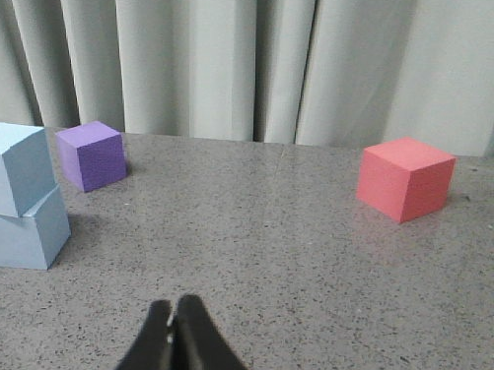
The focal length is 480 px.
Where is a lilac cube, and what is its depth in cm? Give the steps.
Position in the image: (90, 147)
Edge pixels: (83, 124), (101, 186)
Apparent size = √((101 - 83)² + (186 - 124)²) = 65 px
Physical size ≈ 8.1 cm
Depth = focal length × physical size / apparent size = 480 × 8.1 / 65 = 59.8 cm
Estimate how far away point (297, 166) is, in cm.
60.8
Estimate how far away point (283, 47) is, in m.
0.610
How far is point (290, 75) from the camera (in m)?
0.624
